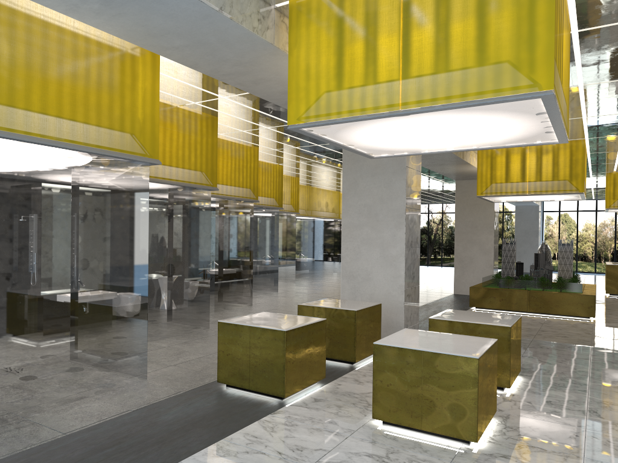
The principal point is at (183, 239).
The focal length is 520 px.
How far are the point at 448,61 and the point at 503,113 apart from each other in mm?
1013

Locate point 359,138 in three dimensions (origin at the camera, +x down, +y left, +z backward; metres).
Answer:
(-1.57, -2.75, -8.01)

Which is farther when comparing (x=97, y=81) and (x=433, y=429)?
(x=97, y=81)

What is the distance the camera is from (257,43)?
7357mm

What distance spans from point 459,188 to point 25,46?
22.9 metres

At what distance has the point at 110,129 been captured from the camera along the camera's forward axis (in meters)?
8.29

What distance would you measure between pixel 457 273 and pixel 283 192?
9151 mm

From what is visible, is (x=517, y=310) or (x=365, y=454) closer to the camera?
(x=365, y=454)

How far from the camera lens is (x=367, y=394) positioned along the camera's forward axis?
8.53 metres

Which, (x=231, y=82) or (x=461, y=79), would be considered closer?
(x=461, y=79)

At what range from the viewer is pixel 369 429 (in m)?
6.98

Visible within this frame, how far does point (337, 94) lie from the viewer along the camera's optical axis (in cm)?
682

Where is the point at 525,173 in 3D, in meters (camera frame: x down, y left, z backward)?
(-2.27, -11.73, -17.68)

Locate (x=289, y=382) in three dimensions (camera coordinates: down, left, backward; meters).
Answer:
(2.25, -1.65, -8.07)

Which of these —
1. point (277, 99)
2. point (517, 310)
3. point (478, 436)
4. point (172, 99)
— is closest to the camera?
point (478, 436)

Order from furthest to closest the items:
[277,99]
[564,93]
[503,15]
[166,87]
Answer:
[166,87] > [277,99] > [564,93] > [503,15]

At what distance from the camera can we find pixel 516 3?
18.3 feet

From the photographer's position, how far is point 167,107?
1267 cm

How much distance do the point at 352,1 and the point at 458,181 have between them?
20620 mm

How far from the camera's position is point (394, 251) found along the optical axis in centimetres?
1280

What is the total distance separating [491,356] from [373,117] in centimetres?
368

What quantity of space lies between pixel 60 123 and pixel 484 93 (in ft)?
17.9

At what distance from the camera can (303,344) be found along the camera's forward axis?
27.7ft
